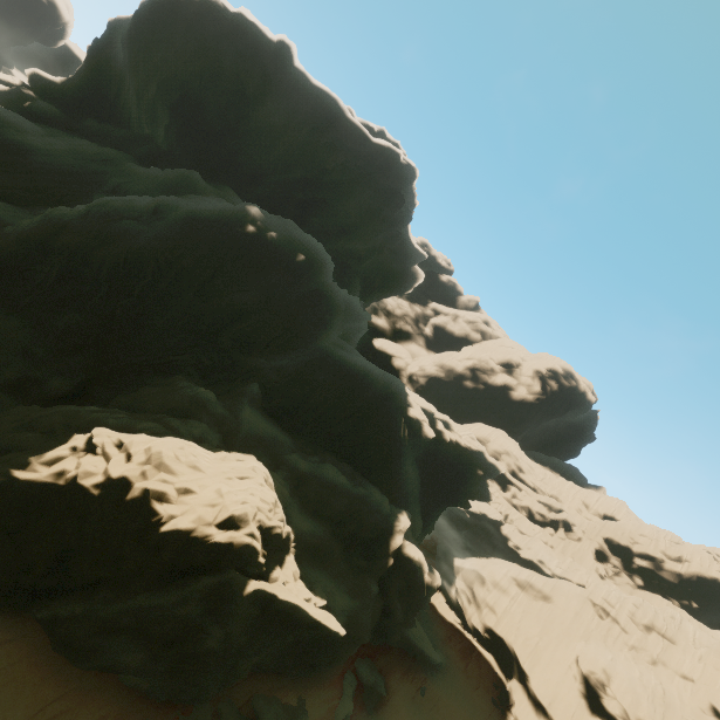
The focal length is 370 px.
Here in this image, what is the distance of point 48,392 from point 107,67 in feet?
140

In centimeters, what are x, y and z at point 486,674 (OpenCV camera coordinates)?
(1262, 3136, 3716)

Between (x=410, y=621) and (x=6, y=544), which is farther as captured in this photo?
(x=410, y=621)

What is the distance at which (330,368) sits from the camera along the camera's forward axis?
34429 millimetres

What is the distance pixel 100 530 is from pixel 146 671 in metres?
5.53

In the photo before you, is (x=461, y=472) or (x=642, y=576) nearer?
(x=461, y=472)

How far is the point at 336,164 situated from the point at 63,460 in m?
40.8

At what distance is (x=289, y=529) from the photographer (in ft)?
65.1

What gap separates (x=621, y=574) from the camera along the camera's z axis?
51402mm

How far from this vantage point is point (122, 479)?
47.8 ft

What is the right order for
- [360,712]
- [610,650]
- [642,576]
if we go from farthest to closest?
1. [642,576]
2. [610,650]
3. [360,712]

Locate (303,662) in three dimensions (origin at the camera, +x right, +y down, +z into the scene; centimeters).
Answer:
(-330, 1780, 2208)

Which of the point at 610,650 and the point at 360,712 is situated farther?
the point at 610,650

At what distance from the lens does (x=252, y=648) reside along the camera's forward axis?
54.7 feet

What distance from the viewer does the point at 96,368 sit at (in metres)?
26.2

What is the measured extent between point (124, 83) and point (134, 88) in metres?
2.07

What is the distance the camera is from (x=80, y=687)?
601 inches

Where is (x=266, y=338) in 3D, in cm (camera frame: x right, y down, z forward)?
(-745, -168, 2996)

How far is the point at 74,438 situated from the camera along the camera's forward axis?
1601cm

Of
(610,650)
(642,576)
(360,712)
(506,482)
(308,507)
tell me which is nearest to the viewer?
(308,507)

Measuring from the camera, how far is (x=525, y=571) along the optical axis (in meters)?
46.5

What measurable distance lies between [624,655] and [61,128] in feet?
262

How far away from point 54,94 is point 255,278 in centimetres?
3895
